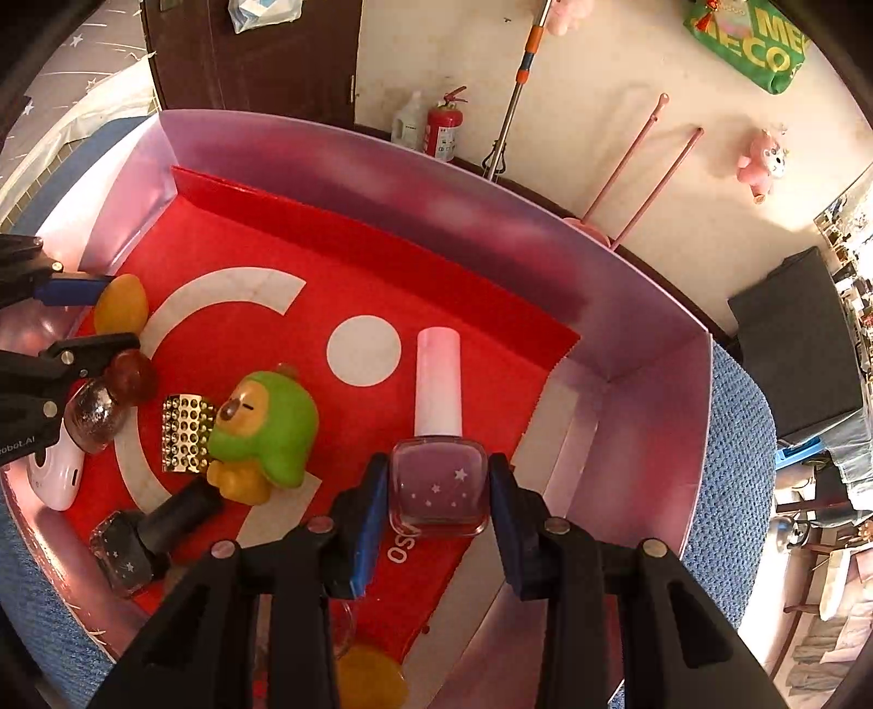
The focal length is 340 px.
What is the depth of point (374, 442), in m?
0.13
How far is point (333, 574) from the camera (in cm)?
6.4
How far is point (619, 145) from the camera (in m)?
0.78
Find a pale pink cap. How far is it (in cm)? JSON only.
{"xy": [437, 367], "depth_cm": 12.5}
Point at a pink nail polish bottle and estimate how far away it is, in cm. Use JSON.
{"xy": [437, 468], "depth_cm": 10.9}
